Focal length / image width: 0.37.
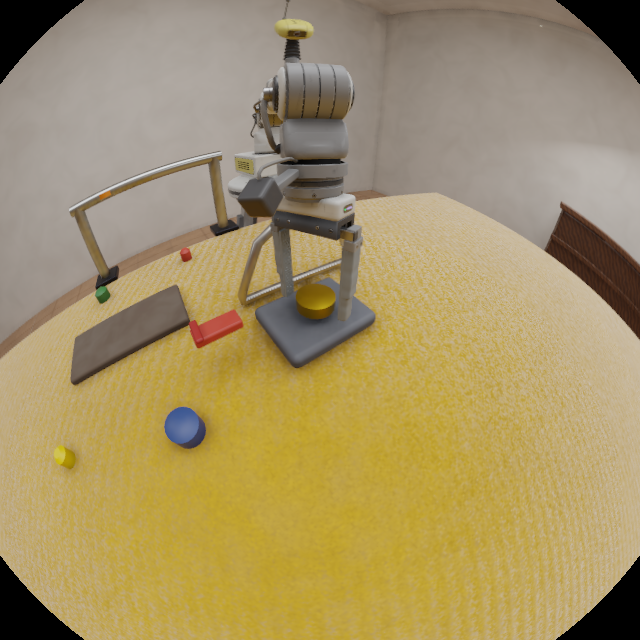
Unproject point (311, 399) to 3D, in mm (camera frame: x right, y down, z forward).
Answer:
(-10, 95, 276)

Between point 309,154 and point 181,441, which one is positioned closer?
point 309,154

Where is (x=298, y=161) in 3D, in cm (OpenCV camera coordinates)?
(-1.9, -13.9, 17.8)

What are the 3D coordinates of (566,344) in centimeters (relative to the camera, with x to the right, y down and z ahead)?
(56.6, 5.6, 33.8)

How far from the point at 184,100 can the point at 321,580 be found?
2.978 meters

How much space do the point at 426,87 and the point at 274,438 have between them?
3.900 meters

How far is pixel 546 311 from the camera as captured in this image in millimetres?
414

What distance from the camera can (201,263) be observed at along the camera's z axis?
480 mm

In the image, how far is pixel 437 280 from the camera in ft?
1.512

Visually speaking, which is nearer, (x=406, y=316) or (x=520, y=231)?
(x=406, y=316)

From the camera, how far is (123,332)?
1.027 ft

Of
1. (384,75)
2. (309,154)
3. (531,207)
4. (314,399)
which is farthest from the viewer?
(384,75)

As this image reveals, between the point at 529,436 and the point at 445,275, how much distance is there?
1.215 ft

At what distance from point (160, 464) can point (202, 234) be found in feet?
8.503

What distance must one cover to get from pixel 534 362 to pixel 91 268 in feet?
10.801

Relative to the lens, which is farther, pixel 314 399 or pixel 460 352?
pixel 460 352

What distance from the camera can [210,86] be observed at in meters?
1.383

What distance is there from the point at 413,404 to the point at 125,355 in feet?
1.420

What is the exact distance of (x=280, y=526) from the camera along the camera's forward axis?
6.73 inches

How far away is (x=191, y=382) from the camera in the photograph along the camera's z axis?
281 mm

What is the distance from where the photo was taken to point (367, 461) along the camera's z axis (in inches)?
8.80

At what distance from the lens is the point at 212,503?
17.9 cm

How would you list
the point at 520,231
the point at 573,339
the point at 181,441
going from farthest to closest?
the point at 520,231
the point at 573,339
the point at 181,441
